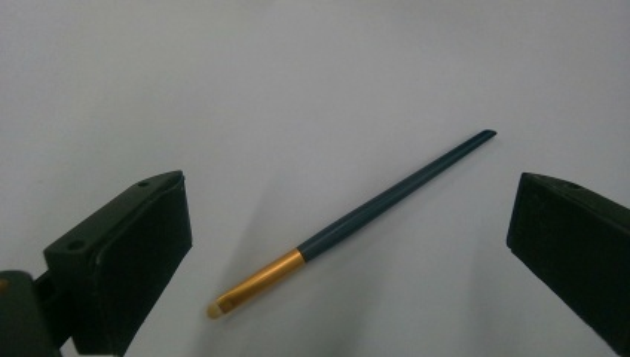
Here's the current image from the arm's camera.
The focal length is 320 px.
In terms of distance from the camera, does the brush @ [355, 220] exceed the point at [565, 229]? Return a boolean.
true
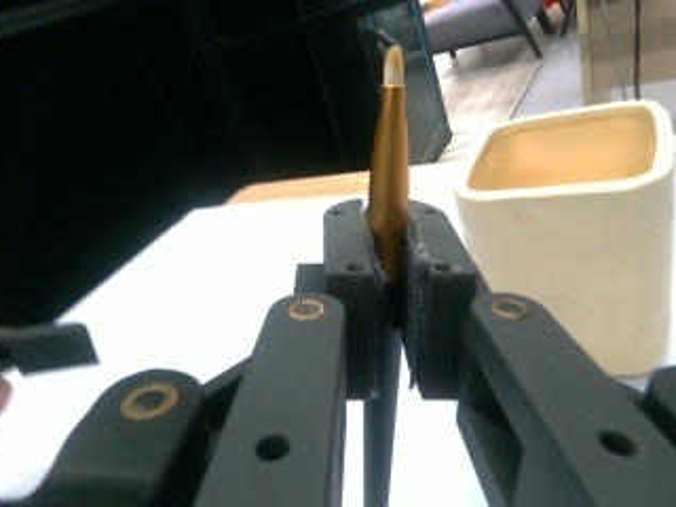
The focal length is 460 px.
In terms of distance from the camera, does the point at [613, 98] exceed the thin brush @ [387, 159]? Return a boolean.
true
